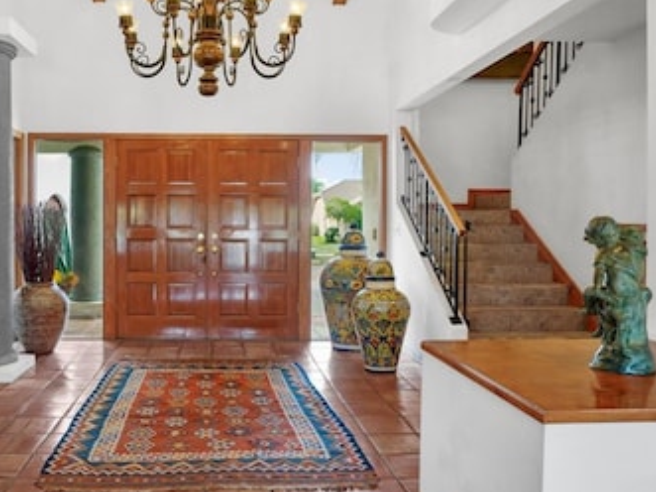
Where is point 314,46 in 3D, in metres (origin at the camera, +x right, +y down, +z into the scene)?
(-0.15, -1.94, 6.17)

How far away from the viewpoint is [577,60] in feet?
17.0

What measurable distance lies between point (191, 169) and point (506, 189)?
306cm

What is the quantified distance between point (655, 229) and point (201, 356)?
3876 millimetres

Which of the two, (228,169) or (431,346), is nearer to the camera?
(431,346)

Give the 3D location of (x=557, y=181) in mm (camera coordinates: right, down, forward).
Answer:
(1824, -543, 5522)

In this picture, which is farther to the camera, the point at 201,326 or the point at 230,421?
the point at 201,326

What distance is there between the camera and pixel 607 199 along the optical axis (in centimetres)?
490

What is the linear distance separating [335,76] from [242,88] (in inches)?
36.1

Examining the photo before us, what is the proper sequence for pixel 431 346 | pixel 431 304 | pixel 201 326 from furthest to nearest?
1. pixel 201 326
2. pixel 431 304
3. pixel 431 346

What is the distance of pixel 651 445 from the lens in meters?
1.75

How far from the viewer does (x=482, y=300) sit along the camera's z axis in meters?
5.17

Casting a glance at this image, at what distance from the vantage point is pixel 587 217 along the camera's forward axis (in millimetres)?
5076

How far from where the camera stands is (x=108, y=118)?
19.3 feet

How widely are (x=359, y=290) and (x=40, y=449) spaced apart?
289 cm

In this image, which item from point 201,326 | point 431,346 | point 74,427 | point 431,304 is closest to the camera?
point 431,346

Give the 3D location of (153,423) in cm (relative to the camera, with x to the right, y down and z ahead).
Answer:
(-101, 101, 370)

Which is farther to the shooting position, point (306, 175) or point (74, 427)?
point (306, 175)

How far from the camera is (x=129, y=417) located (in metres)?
3.79

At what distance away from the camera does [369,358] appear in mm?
5060

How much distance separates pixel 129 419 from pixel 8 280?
1.59m

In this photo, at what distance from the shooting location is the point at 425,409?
8.41 feet

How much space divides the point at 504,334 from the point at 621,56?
83.6 inches
